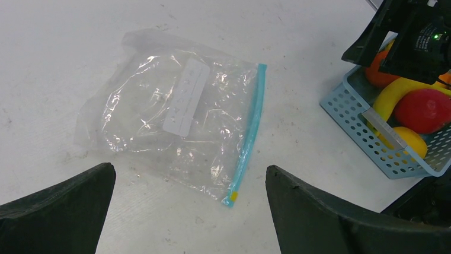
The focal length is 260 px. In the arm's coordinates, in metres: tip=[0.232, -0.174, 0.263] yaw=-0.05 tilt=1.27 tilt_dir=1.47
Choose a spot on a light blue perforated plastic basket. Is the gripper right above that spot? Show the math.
Light blue perforated plastic basket: at (346, 101)
Spot straight below the gripper: (164, 213)
Gap right in the picture ≈ 0.291 m
Gap up in the picture ≈ 0.185 m
Picture right, in the arm's axes = (cos(yaw), sin(yaw)) = (cos(-0.05), sin(-0.05)) = (0.999, -0.050)
Picture up, in the arm's axes = (-sin(yaw), cos(yaw)) = (0.050, 0.999)
Move = gap right × picture right + gap up × picture up = 0.291 × (0.999, -0.050) + 0.185 × (0.050, 0.999) = (0.300, 0.170) m
New position = tip + move = (0.232, -0.174) + (0.300, 0.170) = (0.532, -0.004) m
Length of the move = √(0.300² + 0.170²) = 0.345 m
Lined up (within 0.02 m)? 0.345 ≥ 0.02, so no
